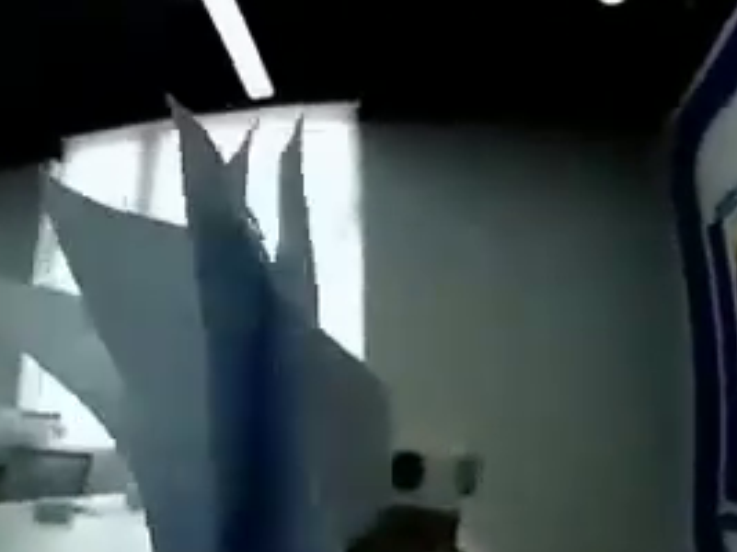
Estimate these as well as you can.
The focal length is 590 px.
<question>depth of point x=374, y=338</question>
<answer>8.3 ft</answer>
<question>Find the depth of point x=12, y=396.</question>
<answer>8.4 ft</answer>
<question>Is the separation between point x=368, y=183 and the camera under 4 ft? (Y/N)</question>
<answer>N</answer>
<question>Is point x=351, y=219 more than 20 ft from where the picture was taken? (Y/N)</question>
<answer>N</answer>
<question>how far away is point x=611, y=263 from the camera in this shot</question>
<answer>8.3 ft</answer>
<question>Point x=561, y=175 — depth?</question>
<answer>8.8 ft</answer>
